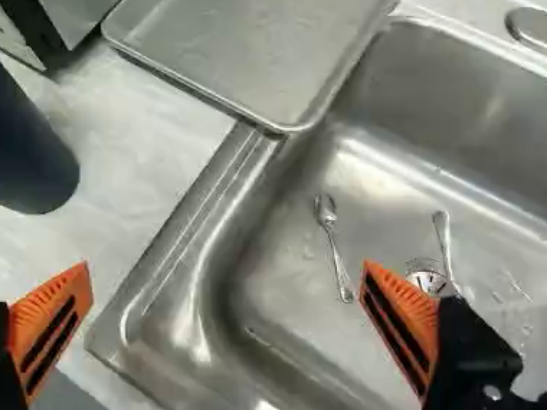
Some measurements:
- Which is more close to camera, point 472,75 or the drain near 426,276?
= point 472,75
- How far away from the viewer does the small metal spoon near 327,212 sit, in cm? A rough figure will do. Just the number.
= 53
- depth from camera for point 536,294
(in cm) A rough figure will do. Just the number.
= 53
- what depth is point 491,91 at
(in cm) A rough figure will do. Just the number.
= 43
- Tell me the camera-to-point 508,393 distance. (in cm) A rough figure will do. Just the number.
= 12
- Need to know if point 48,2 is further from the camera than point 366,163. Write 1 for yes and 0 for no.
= 0
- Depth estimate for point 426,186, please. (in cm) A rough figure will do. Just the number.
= 55
